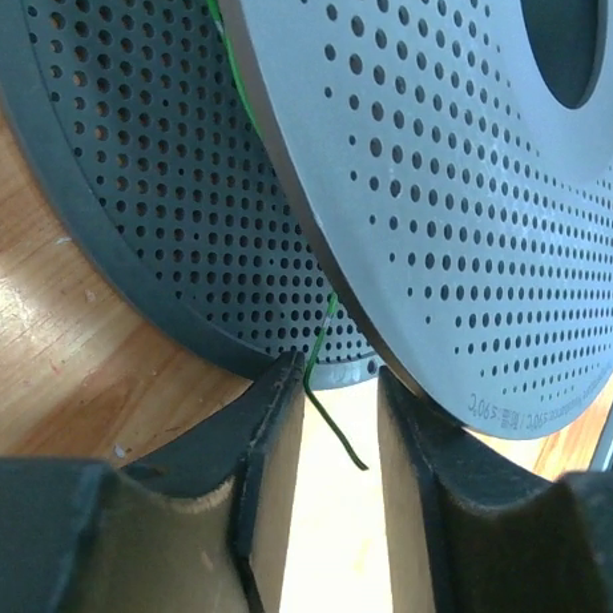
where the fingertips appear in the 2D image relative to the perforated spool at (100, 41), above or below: below
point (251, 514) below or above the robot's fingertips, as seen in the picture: below
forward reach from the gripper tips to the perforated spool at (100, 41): 1 in
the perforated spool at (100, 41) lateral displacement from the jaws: left: 2 in
